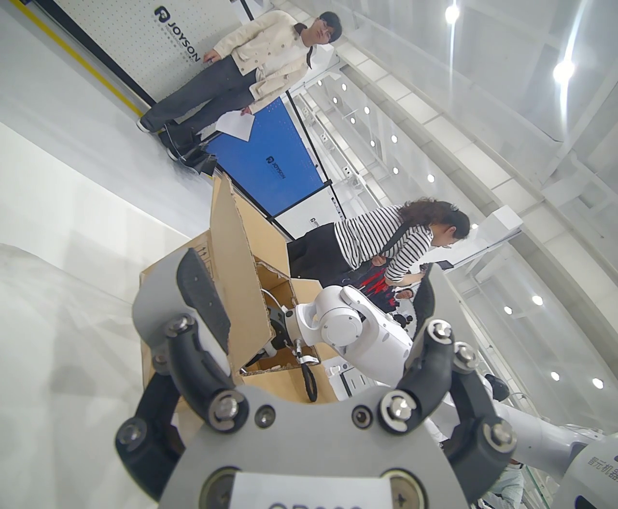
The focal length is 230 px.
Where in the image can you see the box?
(240, 270)

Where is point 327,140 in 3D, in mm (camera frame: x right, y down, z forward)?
(382, -3094, 6176)

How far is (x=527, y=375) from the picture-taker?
181.74 inches

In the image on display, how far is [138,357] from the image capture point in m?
0.332

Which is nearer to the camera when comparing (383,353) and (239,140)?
(383,353)

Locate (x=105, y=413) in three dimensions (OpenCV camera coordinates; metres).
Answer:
(-0.255, 0.194, 0.260)

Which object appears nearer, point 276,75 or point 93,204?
point 93,204

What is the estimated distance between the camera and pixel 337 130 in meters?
6.318

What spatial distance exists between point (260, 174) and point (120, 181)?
1832mm

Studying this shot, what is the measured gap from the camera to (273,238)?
610mm

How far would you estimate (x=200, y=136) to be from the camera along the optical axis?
7.135 feet

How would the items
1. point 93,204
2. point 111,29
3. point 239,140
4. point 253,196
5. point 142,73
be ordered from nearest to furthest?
point 93,204 < point 111,29 < point 142,73 < point 239,140 < point 253,196

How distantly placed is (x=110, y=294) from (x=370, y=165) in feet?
22.087

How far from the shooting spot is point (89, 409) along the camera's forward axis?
0.246 m

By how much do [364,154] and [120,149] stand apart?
5.937 m

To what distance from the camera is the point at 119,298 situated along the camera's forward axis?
13.83 inches

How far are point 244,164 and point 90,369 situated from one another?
2.833m

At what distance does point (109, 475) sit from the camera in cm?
22.9
